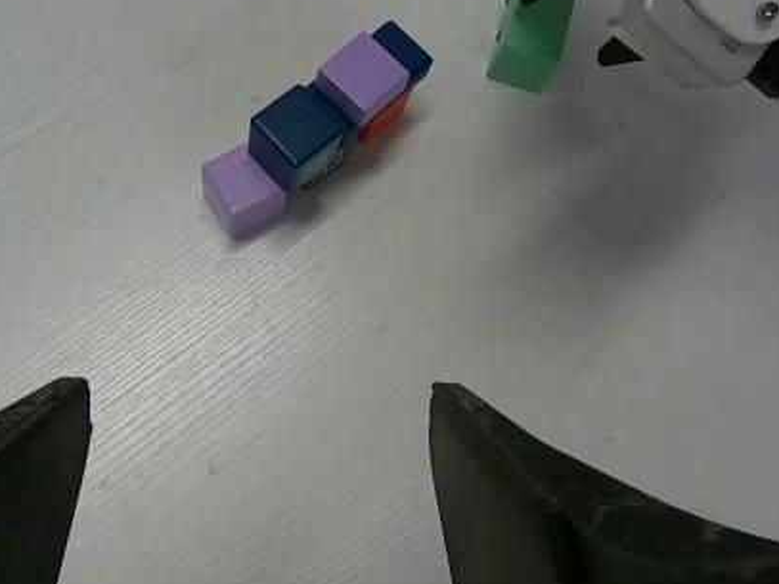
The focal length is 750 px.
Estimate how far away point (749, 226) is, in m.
0.39
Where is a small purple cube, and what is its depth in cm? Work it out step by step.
Position in the image: (362, 77)
Edge pixels: (335, 54), (387, 102)
Size in pixels = sqrt((387 - 335)^2 + (102 - 54)^2) = 71 px
Physical size ≈ 3.1 cm
Depth = focal length * physical size / size in pixels = 750 * 3.1 / 71 = 32.7 cm
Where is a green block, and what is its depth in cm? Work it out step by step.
Position in the image: (533, 29)
Edge pixels: (503, 15), (566, 32)
Size in pixels = sqrt((566 - 503)^2 + (32 - 15)^2) = 65 px
Physical size ≈ 3.3 cm
Depth = focal length * physical size / size in pixels = 750 * 3.3 / 65 = 38.1 cm
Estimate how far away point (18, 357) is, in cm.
34.5
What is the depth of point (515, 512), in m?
0.09
